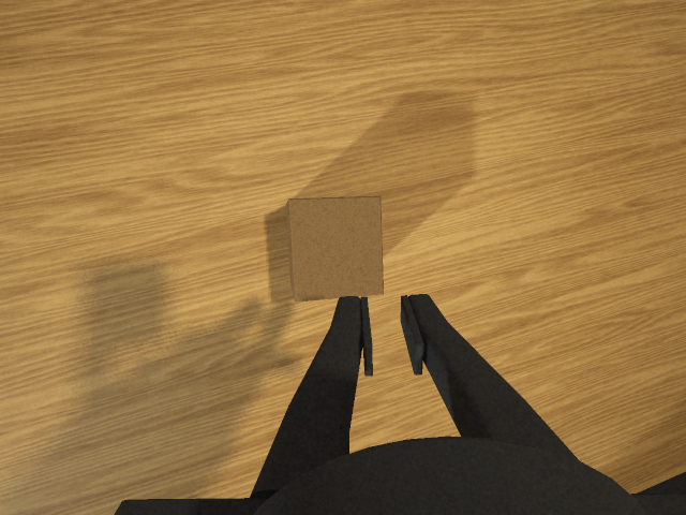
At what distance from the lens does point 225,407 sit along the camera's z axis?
269 millimetres

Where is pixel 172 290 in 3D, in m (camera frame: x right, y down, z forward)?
(-0.130, 0.025, 0.252)

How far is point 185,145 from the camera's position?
0.802 ft

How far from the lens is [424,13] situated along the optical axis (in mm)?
270

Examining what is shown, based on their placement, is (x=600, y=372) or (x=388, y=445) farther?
(x=600, y=372)

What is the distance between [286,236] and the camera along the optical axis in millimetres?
265

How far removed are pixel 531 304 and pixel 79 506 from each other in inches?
16.27

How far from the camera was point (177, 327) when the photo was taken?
10.07 inches

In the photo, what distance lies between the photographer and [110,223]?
0.786ft

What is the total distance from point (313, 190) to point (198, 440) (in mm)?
221

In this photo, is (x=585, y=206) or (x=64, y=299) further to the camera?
(x=585, y=206)

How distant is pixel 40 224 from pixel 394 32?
0.299 m

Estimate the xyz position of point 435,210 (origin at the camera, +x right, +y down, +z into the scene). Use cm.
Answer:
(8.0, -4.0, 28.9)

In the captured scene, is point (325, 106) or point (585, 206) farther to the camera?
point (585, 206)

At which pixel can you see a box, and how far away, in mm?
(334,247), 206 mm

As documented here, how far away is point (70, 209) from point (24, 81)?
0.286 feet

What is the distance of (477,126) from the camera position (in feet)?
0.946

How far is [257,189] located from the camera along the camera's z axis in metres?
0.257
